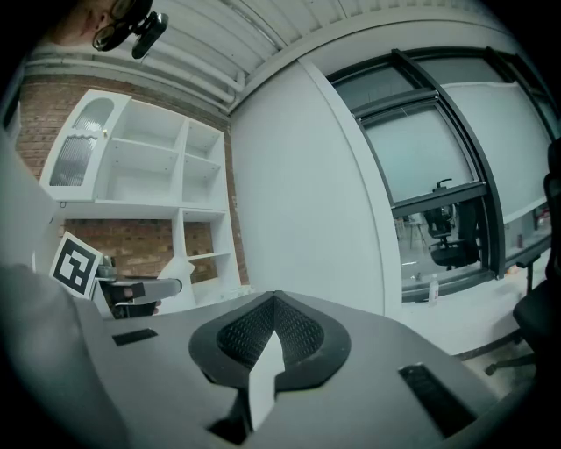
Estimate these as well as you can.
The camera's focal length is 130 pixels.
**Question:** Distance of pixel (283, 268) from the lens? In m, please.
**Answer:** 0.897 m

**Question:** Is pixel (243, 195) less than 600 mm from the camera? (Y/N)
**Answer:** N

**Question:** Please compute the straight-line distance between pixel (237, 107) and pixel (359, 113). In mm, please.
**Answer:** 1370 mm

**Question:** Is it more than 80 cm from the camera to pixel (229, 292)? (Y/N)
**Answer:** N

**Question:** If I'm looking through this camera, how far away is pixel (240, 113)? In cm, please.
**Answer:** 121.4 cm

